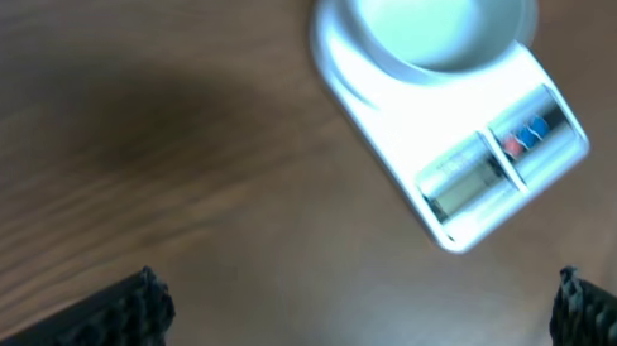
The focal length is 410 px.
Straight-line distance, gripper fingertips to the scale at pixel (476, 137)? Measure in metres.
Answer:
0.233
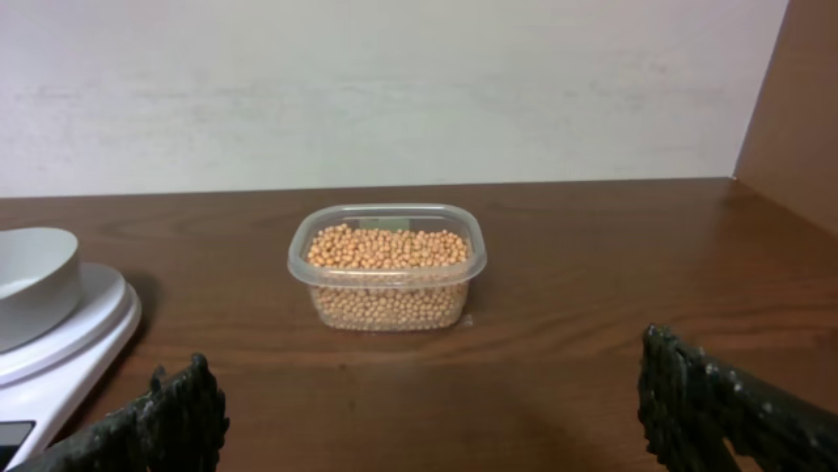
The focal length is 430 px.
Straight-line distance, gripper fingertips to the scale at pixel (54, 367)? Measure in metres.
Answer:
0.333
